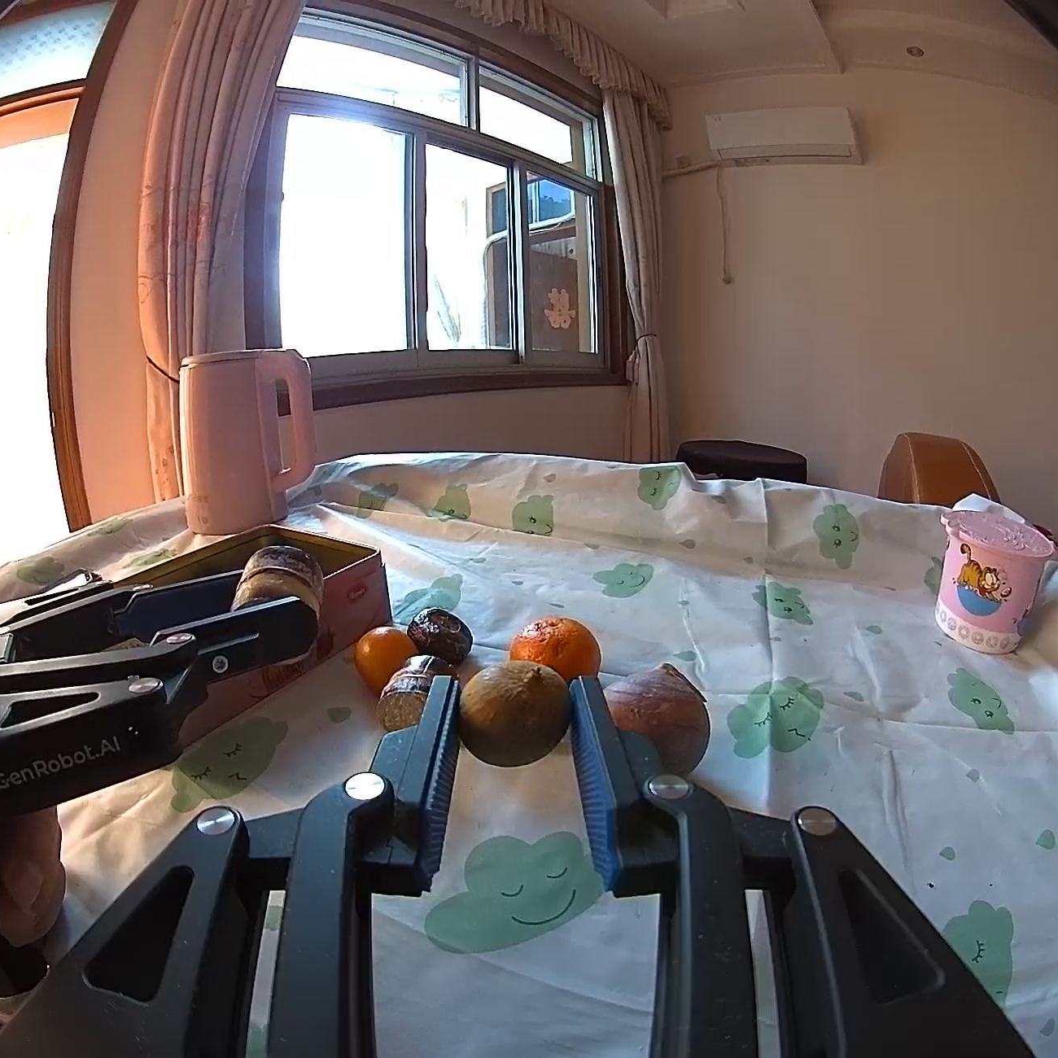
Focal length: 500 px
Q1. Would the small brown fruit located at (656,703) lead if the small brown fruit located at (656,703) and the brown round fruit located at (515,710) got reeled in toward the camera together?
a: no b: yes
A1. a

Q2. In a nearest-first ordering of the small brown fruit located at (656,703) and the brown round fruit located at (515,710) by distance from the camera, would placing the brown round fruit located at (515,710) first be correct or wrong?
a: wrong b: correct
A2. b

